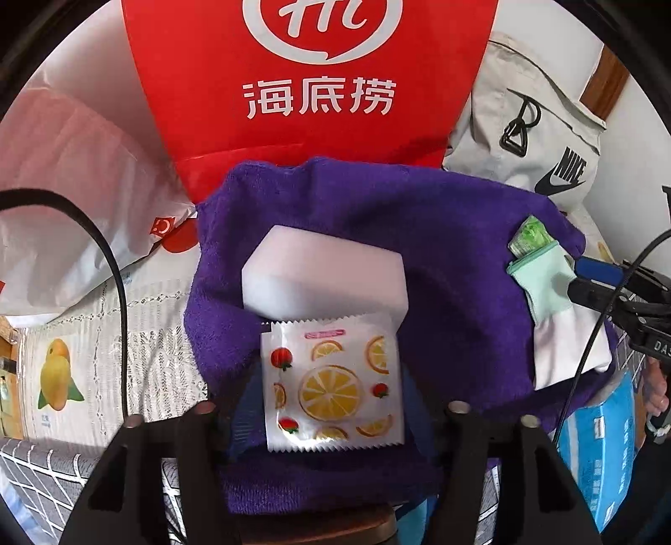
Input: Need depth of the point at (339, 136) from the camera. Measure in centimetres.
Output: 15.8 centimeters
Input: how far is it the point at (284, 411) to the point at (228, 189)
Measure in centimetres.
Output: 14.3 centimeters
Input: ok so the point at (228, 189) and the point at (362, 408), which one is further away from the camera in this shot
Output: the point at (228, 189)
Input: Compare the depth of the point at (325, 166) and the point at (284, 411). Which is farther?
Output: the point at (325, 166)
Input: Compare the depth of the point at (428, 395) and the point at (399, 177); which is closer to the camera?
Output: the point at (428, 395)
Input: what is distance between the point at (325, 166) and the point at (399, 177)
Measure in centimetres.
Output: 5.6 centimeters
